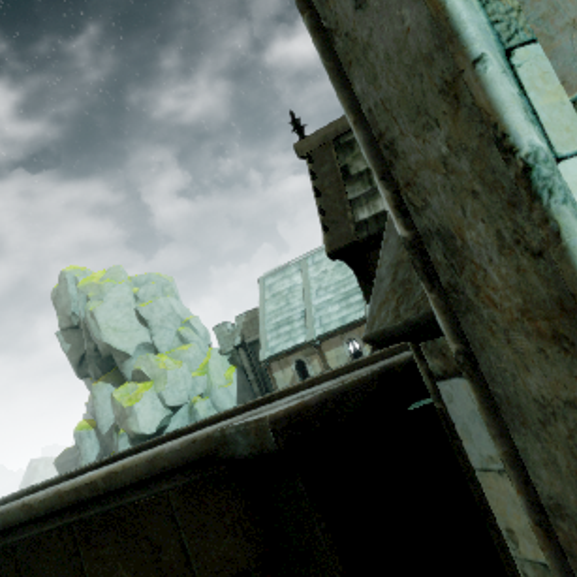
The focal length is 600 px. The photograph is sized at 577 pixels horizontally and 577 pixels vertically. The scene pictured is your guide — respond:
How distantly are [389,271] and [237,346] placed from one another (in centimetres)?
4321

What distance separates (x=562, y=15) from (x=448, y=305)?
2.69 feet

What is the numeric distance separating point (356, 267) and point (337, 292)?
26.9 m

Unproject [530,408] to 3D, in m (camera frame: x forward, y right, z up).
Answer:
(1.63, 0.63, -0.31)

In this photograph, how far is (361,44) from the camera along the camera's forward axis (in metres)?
1.76

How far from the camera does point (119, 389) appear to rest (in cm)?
4333

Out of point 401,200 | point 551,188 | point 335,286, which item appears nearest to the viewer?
point 551,188

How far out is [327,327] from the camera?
127ft

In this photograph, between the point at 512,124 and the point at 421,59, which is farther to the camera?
the point at 421,59

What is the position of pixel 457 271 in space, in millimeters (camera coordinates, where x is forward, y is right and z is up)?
(1713, 473, 53)

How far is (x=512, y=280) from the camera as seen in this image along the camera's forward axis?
153 centimetres

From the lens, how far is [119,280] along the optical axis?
1924 inches

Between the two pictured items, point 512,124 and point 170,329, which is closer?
point 512,124

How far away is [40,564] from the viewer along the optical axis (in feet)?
18.7

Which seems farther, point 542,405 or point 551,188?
point 542,405

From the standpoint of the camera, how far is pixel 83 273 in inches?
2118

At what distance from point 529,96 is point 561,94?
0.33ft

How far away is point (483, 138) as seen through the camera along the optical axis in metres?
1.46

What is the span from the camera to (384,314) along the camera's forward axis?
12.0 feet

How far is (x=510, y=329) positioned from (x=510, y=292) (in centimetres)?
11

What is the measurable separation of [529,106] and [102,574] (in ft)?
17.7

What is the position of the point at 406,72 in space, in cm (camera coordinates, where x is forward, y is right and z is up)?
(162, 32, 60)

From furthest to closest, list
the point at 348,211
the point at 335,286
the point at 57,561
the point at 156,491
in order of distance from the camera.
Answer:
1. the point at 335,286
2. the point at 348,211
3. the point at 57,561
4. the point at 156,491
